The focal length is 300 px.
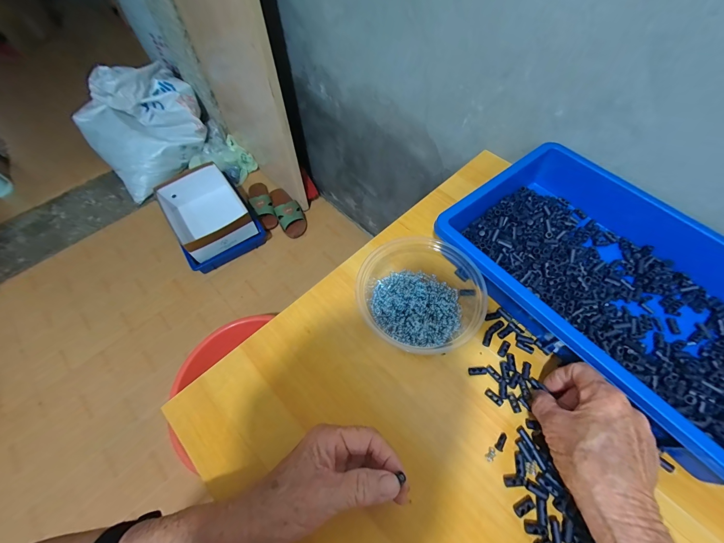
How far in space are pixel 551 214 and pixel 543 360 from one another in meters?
0.205

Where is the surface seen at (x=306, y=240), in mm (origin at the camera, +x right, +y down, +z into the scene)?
(-188, -105, 1043)

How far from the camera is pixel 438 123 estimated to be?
56.6 cm

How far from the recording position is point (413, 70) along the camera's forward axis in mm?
539

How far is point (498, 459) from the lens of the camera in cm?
29.3

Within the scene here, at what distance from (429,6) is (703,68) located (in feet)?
1.124

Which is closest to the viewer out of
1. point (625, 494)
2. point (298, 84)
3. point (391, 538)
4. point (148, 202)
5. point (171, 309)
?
point (625, 494)

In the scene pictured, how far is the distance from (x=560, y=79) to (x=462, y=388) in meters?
0.406

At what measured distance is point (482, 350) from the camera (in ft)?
1.144

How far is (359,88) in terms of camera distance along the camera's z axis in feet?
2.139

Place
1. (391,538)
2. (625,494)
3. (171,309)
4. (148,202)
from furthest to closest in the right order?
(148,202), (171,309), (391,538), (625,494)

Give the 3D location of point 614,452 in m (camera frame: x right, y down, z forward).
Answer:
(0.185, 0.133, 0.224)

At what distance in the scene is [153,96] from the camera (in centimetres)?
106.7

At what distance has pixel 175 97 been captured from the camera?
1048 millimetres

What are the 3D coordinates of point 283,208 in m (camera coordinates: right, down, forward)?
(-0.269, -0.213, 1.037)

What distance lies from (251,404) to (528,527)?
0.919ft

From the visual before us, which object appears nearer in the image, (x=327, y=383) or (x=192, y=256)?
(x=327, y=383)

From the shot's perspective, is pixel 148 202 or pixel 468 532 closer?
pixel 468 532

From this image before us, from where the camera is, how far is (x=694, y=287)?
14.73 inches

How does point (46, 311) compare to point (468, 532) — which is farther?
point (46, 311)

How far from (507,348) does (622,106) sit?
1.054 feet

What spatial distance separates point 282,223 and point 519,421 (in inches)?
35.29

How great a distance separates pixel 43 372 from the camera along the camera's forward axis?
80.8 cm
